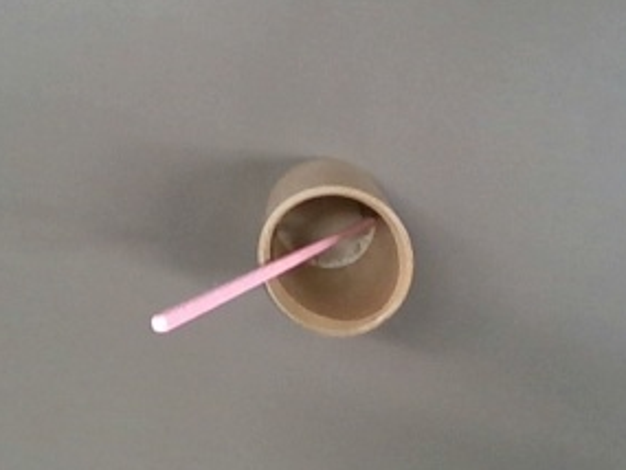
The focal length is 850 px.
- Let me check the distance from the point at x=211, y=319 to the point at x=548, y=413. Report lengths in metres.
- roughly 0.244 metres
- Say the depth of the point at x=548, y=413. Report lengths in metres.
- roughly 0.608 metres
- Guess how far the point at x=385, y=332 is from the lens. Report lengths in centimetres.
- roughly 59.3 centimetres
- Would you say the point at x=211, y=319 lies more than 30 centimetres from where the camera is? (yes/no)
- yes
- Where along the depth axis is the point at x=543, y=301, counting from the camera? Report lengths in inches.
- roughly 23.3 inches
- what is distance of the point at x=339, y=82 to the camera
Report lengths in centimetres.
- roughly 55.6 centimetres
